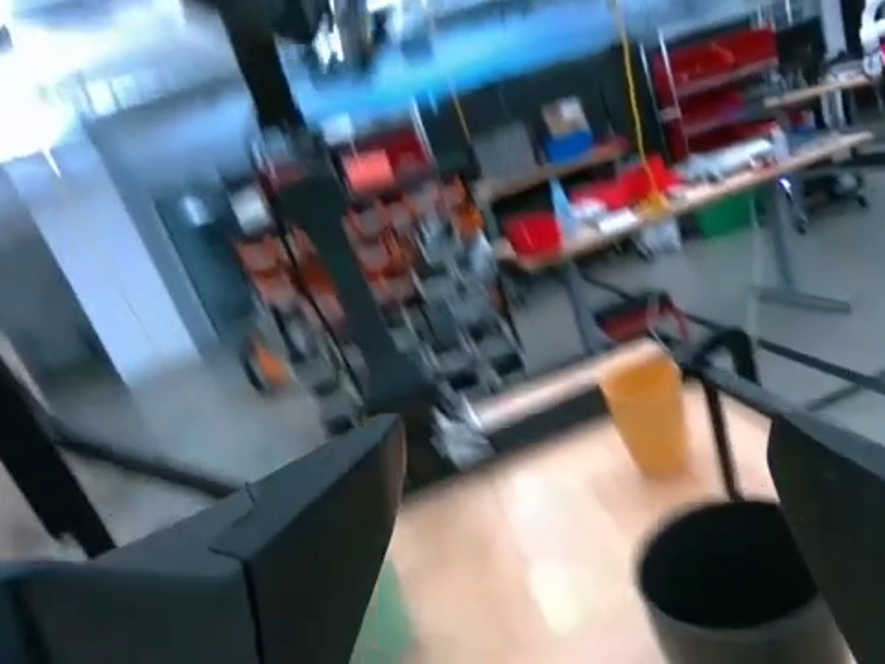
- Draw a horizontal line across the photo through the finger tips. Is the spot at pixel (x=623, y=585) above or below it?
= below
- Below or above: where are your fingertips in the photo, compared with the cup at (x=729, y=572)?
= above
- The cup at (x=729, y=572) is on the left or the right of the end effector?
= right
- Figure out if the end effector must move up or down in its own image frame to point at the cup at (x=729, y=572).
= down
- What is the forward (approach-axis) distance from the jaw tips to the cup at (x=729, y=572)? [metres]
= 0.108
